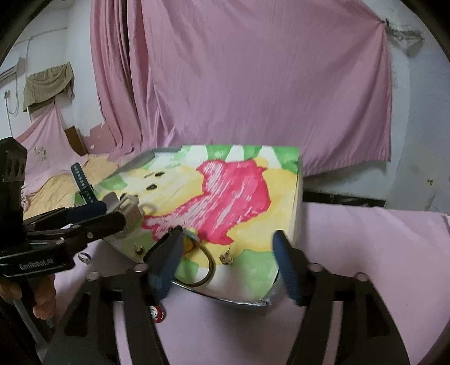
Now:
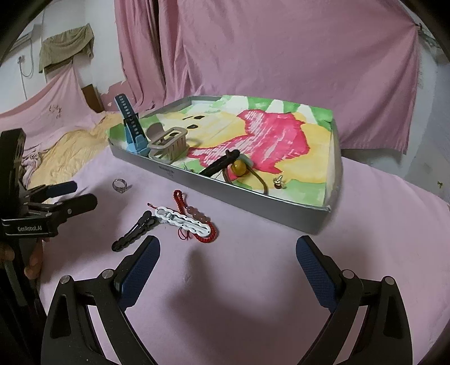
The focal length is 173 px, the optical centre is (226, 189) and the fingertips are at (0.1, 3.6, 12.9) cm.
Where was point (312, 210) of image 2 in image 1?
[248, 306]
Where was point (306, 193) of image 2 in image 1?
[257, 269]
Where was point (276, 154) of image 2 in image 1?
[230, 217]
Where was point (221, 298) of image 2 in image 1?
out of view
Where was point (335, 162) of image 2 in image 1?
[296, 218]
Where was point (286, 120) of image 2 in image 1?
[247, 169]
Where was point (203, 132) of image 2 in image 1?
[160, 195]
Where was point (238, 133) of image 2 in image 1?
[194, 193]
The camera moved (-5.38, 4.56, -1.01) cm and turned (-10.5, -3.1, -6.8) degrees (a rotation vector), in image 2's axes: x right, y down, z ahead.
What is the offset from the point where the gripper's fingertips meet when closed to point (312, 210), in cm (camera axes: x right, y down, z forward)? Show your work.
Match in image 1: (248, 306)
Lens distortion: too large to triangulate
Depth ≈ 11.9 cm
Right of the camera ≈ 6.5 cm
Down from the camera ≈ 1.6 cm
Offset = (right, down, depth) − fingertips = (6.5, 1.6, 11.9) − (0.1, 3.6, 12.9) = (6.4, -2.0, -1.0) cm
If I closed now, would that point be between the fingertips? no
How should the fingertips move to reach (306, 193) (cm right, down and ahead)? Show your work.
Match in image 1: (257, 269)
Lens distortion: too large to triangulate
Depth ≈ 16.6 cm
Right of the camera ≈ 8.3 cm
Down from the camera ≈ 0.5 cm
Offset = (right, down, depth) − fingertips = (8.3, 0.5, 16.6) − (0.1, 3.6, 12.9) = (8.2, -3.1, 3.7) cm
If I closed now, would that point be between the fingertips? no
